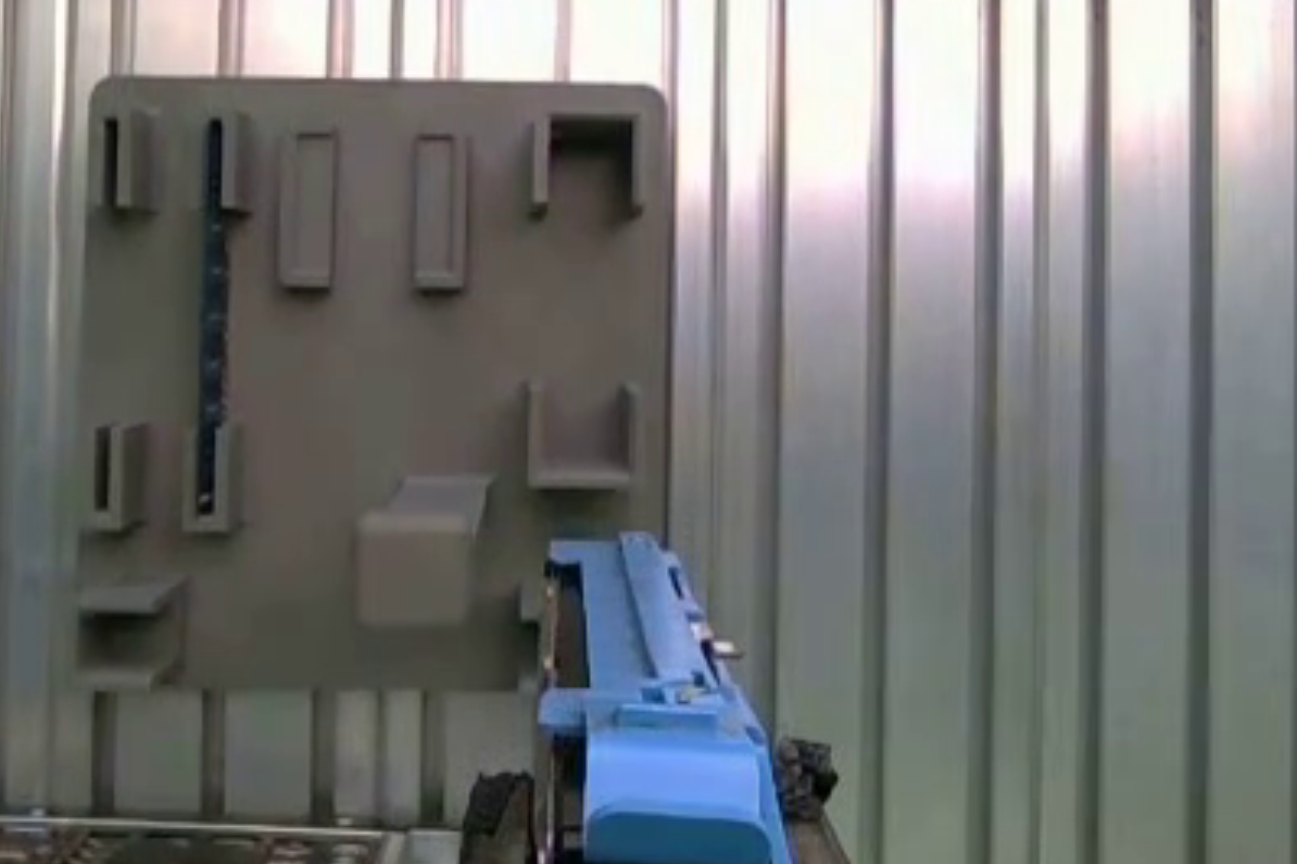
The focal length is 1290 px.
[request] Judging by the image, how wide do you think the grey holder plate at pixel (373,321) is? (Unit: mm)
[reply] The grey holder plate at pixel (373,321): about 209 mm.
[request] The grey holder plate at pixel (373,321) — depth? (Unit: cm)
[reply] The camera is 45.8 cm from the grey holder plate at pixel (373,321).
